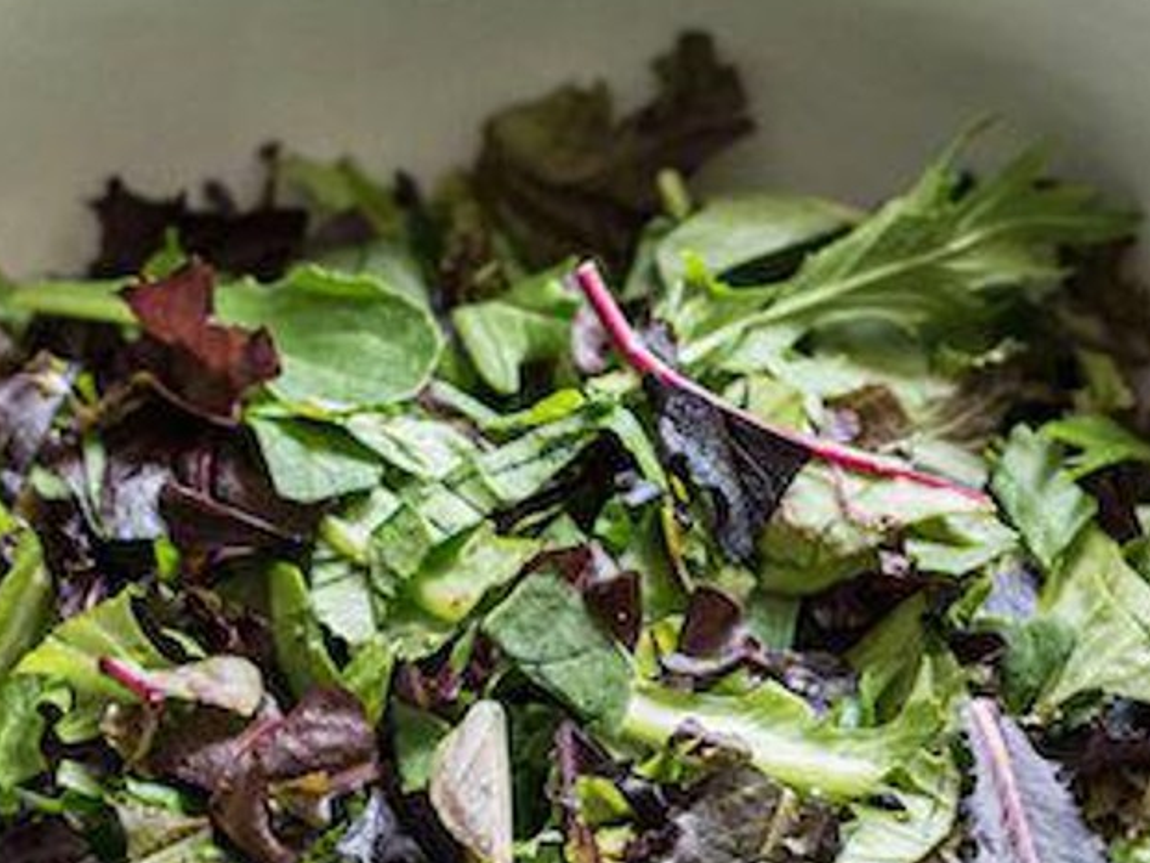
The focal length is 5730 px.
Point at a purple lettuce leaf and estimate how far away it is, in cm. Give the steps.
Pixel: (603, 154)
Opposite edges: (488, 218), (739, 82)
Apparent span = sqrt((739 - 488)**2 + (218 - 82)**2) = 285 px
True span ~ 3.5 cm
Distance from the camera = focal length * true span / apparent span = 5730 * 3.5 / 285 = 70.4 cm
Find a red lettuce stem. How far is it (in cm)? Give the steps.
Pixel: (692, 386)
Opposite edges: (572, 277), (989, 502)
Apparent span = sqrt((989 - 572)**2 + (502 - 277)**2) = 474 px
True span ~ 5.5 cm
Distance from the camera = focal length * true span / apparent span = 5730 * 5.5 / 474 = 66.5 cm
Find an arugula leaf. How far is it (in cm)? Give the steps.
Pixel: (922, 264)
Opposite edges: (687, 342), (1121, 201)
Apparent span = sqrt((1121 - 687)**2 + (342 - 201)**2) = 456 px
True span ~ 5.4 cm
Distance from the camera = focal length * true span / apparent span = 5730 * 5.4 / 456 = 67.9 cm
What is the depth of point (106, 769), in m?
0.635
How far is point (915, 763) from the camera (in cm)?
62.7
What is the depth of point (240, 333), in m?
0.663
